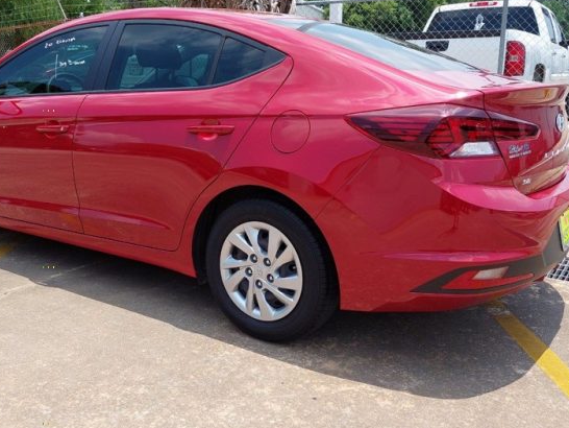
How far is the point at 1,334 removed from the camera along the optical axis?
328 cm

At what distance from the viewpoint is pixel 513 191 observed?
112 inches

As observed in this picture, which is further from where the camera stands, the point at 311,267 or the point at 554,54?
the point at 554,54

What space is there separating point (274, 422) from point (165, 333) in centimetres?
99

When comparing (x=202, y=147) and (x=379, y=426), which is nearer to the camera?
(x=379, y=426)

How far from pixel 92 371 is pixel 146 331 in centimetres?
48

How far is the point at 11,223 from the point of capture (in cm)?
434

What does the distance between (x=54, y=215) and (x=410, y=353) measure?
2312 millimetres

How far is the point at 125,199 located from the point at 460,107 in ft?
6.21

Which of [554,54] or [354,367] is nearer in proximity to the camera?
[354,367]

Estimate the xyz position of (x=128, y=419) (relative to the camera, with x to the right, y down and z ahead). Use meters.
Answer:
(-0.62, 0.82, 2.56)

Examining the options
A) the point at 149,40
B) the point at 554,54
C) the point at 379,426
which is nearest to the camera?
the point at 379,426

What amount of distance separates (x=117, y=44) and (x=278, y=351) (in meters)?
2.01

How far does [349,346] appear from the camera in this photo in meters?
3.27

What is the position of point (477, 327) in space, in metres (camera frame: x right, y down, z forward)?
(1.03, 0.60, 3.53)

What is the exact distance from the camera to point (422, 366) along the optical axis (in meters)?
3.08

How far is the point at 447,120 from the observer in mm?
2702

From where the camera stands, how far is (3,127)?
13.7 ft

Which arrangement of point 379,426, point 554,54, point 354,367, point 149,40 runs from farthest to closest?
point 554,54 > point 149,40 > point 354,367 > point 379,426

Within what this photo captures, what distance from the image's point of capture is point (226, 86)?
3.24 meters

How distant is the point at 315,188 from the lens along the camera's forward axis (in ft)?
9.53

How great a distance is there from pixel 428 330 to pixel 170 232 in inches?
57.9

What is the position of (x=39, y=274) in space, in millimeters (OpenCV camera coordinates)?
(-1626, 397, 4234)
